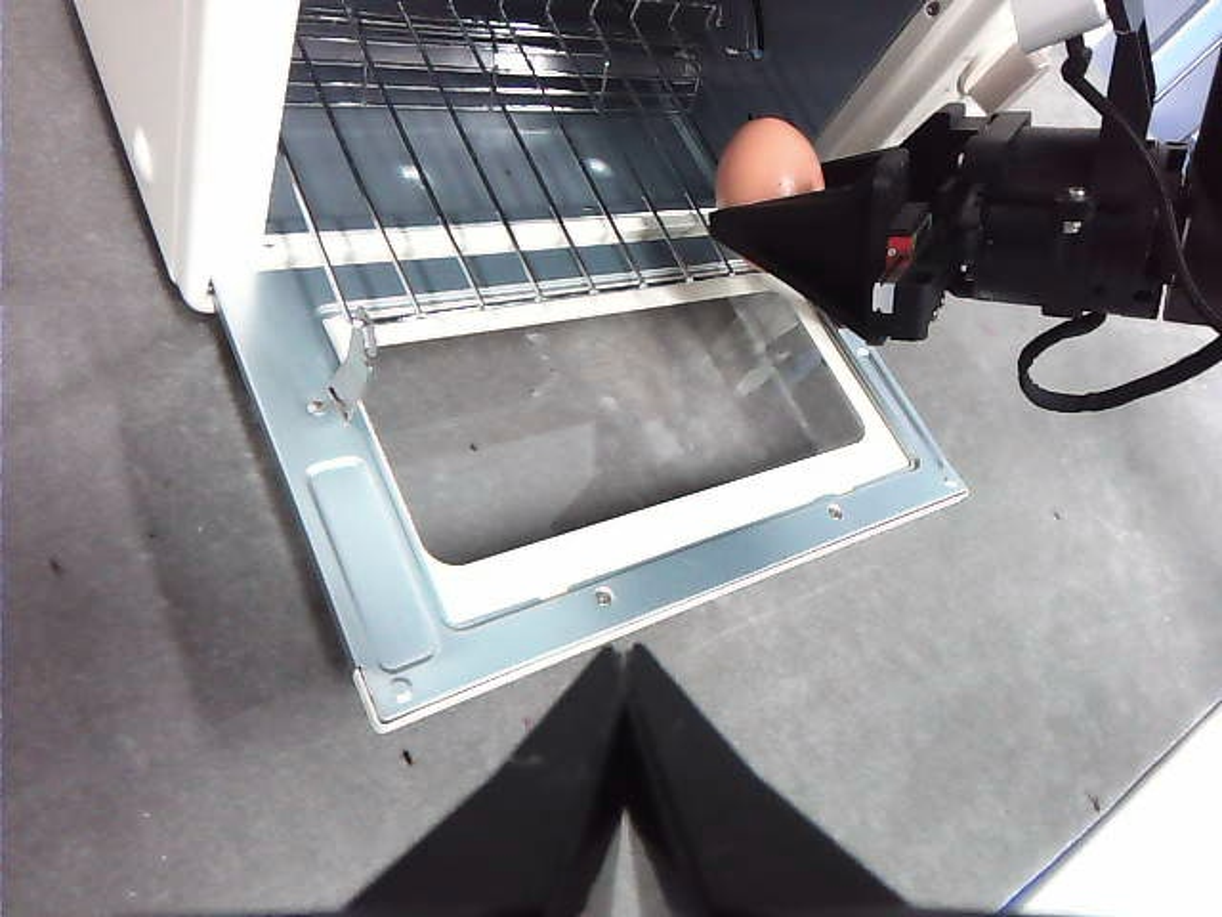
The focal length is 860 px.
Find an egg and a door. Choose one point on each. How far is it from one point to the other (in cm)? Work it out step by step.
Egg: pixel (768, 161), depth ≈ 37.0 cm
Door: pixel (384, 554), depth ≈ 27.3 cm
Difference in the image plane ≈ 20.8 cm
Depth difference = 37.0 - 27.3 = 9.7 cm
Distance = √(difference in the image plane² + depth difference²) = √(20.8² + 9.7²) = 23.0 cm
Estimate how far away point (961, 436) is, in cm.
50.1
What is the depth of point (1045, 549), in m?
0.483
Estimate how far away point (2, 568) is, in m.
0.262
